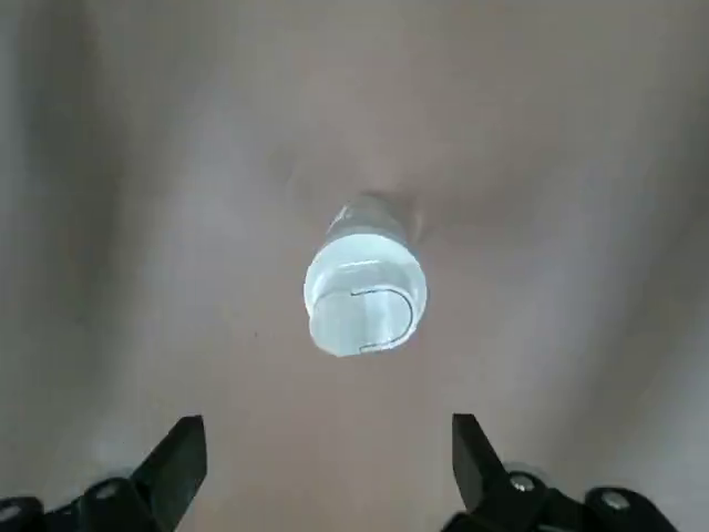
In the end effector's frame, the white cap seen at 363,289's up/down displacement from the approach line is 43 millimetres up.
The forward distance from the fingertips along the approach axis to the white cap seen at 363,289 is 27 millimetres.
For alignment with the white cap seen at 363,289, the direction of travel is right.
